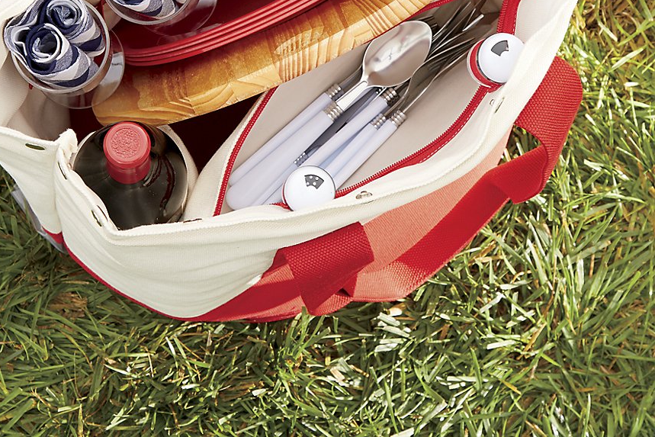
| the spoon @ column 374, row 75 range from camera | 0.84 meters |
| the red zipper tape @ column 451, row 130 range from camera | 0.78 meters |
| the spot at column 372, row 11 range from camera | 0.79 meters |
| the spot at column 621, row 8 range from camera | 1.02 meters |
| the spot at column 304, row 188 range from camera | 0.74 meters |
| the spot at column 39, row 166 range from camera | 0.73 meters |
